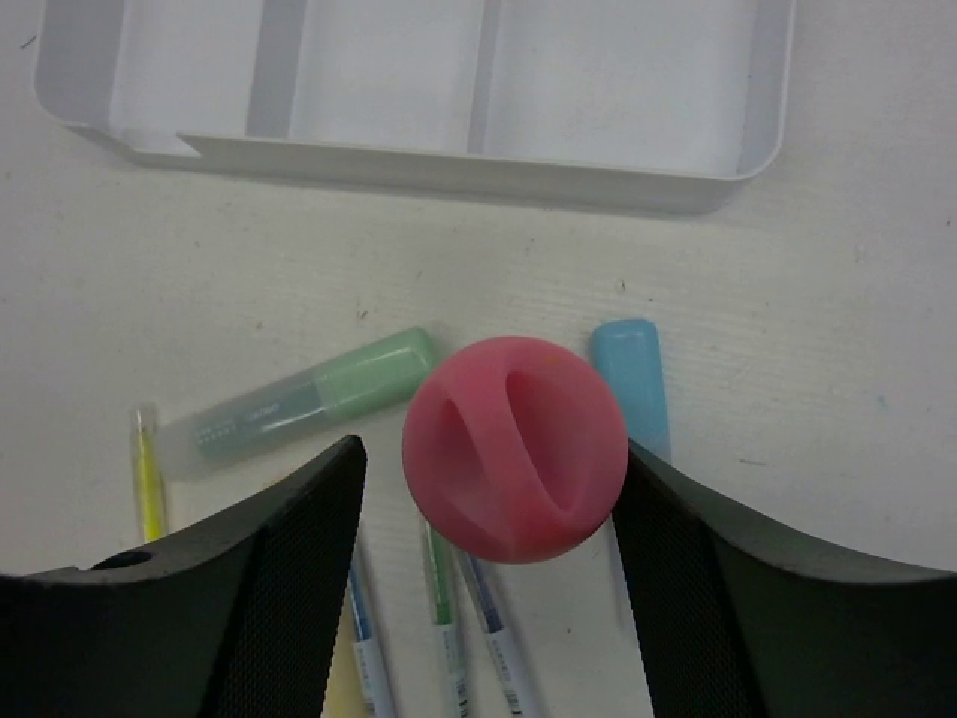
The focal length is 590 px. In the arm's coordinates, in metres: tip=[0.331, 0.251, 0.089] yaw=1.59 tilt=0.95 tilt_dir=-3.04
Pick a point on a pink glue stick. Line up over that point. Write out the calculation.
Pink glue stick: pixel (516, 449)
Where the gripper would land: (485, 439)
Offset right in the image ≈ 0.011 m
Offset up in the image ≈ 0.001 m
Image right, in the arm's axes = (cos(yaw), sin(yaw)) = (cos(1.59), sin(1.59)) = (-0.019, 1.000)
Image up, in the arm's axes = (-sin(yaw), cos(yaw)) = (-1.000, -0.019)
Move = offset right × image right + offset up × image up = 0.011 × (-0.019, 1.000) + 0.001 × (-1.000, -0.019) = (-0.001, 0.011) m
Target = tip + move = (0.331, 0.251) + (-0.001, 0.011) = (0.330, 0.262) m
Length of the move = √((-0.001)² + 0.011²) = 0.011 m
Lined up to begin with (within 0.02 m)? 0.011 < 0.02, so yes
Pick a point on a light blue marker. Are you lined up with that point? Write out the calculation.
Light blue marker: pixel (628, 374)
Where the gripper would land: (485, 439)
Offset right in the image ≈ 0.043 m
Offset up in the image ≈ 0.019 m
Image right, in the arm's axes = (cos(yaw), sin(yaw)) = (cos(1.59), sin(1.59)) = (-0.019, 1.000)
Image up, in the arm's axes = (-sin(yaw), cos(yaw)) = (-1.000, -0.019)
Move = offset right × image right + offset up × image up = 0.043 × (-0.019, 1.000) + 0.019 × (-1.000, -0.019) = (-0.020, 0.043) m
Target = tip + move = (0.331, 0.251) + (-0.020, 0.043) = (0.311, 0.294) m
Length of the move = √((-0.020)² + 0.043²) = 0.047 m
Lined up (within 0.02 m)? 0.047 ≥ 0.02, so no
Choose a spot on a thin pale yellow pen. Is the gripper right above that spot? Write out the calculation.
Thin pale yellow pen: pixel (145, 479)
Where the gripper would land: (485, 439)
Offset right in the image ≈ -0.149 m
Offset up in the image ≈ -0.021 m
Image right, in the arm's axes = (cos(yaw), sin(yaw)) = (cos(1.59), sin(1.59)) = (-0.019, 1.000)
Image up, in the arm's axes = (-sin(yaw), cos(yaw)) = (-1.000, -0.019)
Move = offset right × image right + offset up × image up = -0.149 × (-0.019, 1.000) + (-0.021) × (-1.000, -0.019) = (0.024, -0.149) m
Target = tip + move = (0.331, 0.251) + (0.024, -0.149) = (0.355, 0.102) m
Length of the move = √(0.024² + (-0.149)²) = 0.151 m
Lined up (within 0.02 m)? 0.151 ≥ 0.02, so no
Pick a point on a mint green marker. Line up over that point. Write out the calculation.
Mint green marker: pixel (322, 397)
Where the gripper would land: (485, 439)
Offset right in the image ≈ -0.069 m
Offset up in the image ≈ 0.012 m
Image right, in the arm's axes = (cos(yaw), sin(yaw)) = (cos(1.59), sin(1.59)) = (-0.019, 1.000)
Image up, in the arm's axes = (-sin(yaw), cos(yaw)) = (-1.000, -0.019)
Move = offset right × image right + offset up × image up = -0.069 × (-0.019, 1.000) + 0.012 × (-1.000, -0.019) = (-0.011, -0.069) m
Target = tip + move = (0.331, 0.251) + (-0.011, -0.069) = (0.320, 0.182) m
Length of the move = √((-0.011)² + (-0.069)²) = 0.070 m
Lined up to begin with (within 0.02 m)? 0.070 ≥ 0.02, so no
